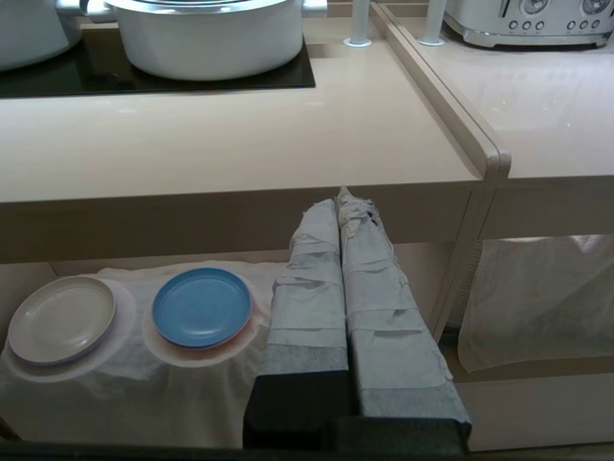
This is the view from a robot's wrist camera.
Say the depth of the blue plate. (in inches) Digits only. If it isn't there, say 'can't see it'.
33
Give a pixel on the cream plate, and its distance along the optical axis in inches. If it isn't there, say 'can't see it'.
x=61, y=319, 32 inches
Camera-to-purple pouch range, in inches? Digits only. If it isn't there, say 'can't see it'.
can't see it
